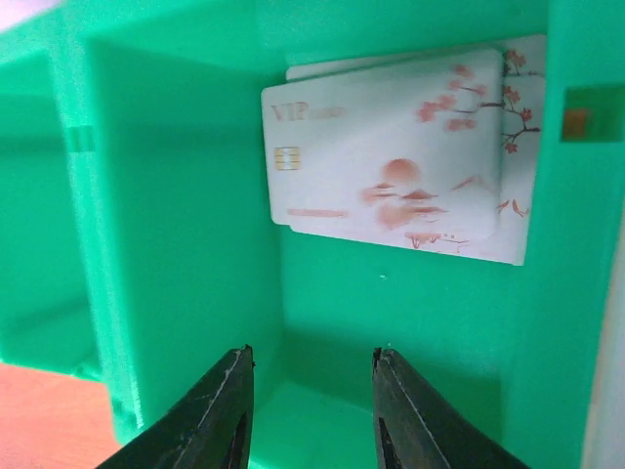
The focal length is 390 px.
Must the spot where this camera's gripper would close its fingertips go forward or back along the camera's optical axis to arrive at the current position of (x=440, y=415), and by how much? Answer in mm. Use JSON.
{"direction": "back", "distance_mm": 34}

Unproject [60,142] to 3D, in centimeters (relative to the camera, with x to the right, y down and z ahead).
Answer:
(-13.2, -4.7, 20.1)

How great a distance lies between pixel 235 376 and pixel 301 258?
9.2 cm

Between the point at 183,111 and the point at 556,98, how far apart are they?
103 mm

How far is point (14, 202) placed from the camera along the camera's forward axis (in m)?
0.187

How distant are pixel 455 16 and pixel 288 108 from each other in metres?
0.066

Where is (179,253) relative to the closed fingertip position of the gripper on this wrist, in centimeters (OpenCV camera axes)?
(-4.4, -2.7, 3.1)

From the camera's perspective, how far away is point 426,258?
13.9cm

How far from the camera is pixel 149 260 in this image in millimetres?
117

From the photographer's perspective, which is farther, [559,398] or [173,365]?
[173,365]

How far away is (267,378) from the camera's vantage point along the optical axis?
0.577ft

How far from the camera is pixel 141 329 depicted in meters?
0.117

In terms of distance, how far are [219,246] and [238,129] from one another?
45mm

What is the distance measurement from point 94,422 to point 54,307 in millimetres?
189

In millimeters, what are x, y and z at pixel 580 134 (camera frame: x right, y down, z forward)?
(45, -16, 63)

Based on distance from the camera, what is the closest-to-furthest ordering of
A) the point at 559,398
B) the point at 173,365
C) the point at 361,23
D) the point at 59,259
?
the point at 559,398
the point at 361,23
the point at 173,365
the point at 59,259

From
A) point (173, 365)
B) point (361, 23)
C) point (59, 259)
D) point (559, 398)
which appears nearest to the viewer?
point (559, 398)

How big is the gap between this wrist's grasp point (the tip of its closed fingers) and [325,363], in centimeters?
8.6

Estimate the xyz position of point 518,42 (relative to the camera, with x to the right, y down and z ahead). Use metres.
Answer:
(0.058, -0.053, 0.106)

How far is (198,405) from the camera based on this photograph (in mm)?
65

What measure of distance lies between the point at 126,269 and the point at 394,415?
0.271 ft

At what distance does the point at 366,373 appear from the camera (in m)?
0.166

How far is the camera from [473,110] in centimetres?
11.3

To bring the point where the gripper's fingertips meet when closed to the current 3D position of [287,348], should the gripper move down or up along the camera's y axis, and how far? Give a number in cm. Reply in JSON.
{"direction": "down", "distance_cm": 2.3}

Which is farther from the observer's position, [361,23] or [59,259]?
[59,259]

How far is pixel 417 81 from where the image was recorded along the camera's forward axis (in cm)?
11.9

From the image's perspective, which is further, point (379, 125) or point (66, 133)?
point (379, 125)
